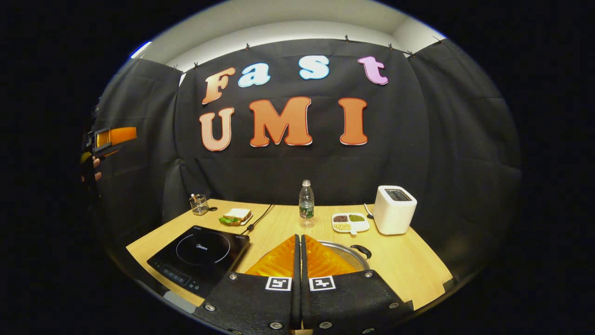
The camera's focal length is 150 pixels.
Question: Checking: how far is the bottle at (306, 203) from my camera right now? Roughly is fine. Tell me briefly.
Answer: The bottle at (306, 203) sits about 22 in away.

Question: Does pixel (366, 226) or pixel (228, 261) sit farther from the camera? Tell me briefly.
Answer: Pixel (366, 226), it's more distant.

Question: Let me know the depth of the divided dish at (350, 222). Roughly is fine. Tell me briefly.
Answer: Estimated at 21 in.

Question: Any idea how far the bottle at (306, 203) is from the toaster at (394, 210)? Roughly is fine. Tell me briefly.
Answer: ~13 in

Question: Which has the larger depth value, the induction cooktop at (200, 256) or pixel (349, 185)? Tell me briefly.
Answer: Pixel (349, 185) is the farther one.

Question: depth of pixel (339, 233)
Roughly is fine. Tell me briefly.
Answer: Roughly 20 in from the viewpoint.

Question: Give me the range from the camera to the sandwich at (236, 216). Roughly is fine. Tell me briefly.
Answer: Somewhere near 23 in.

